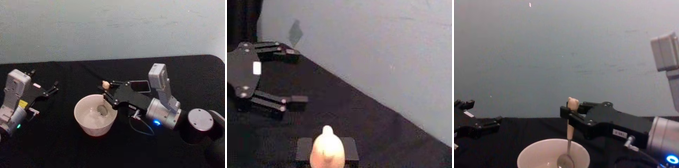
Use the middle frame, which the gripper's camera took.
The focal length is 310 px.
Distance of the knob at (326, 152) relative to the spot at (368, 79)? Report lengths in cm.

The distance is about 49.2cm.

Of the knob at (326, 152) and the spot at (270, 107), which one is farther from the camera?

My answer is the spot at (270, 107).

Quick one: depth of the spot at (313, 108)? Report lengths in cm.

Roughly 55.2cm.

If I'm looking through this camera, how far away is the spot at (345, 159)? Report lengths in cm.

14.8cm from the camera.

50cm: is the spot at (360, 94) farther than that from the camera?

Yes.

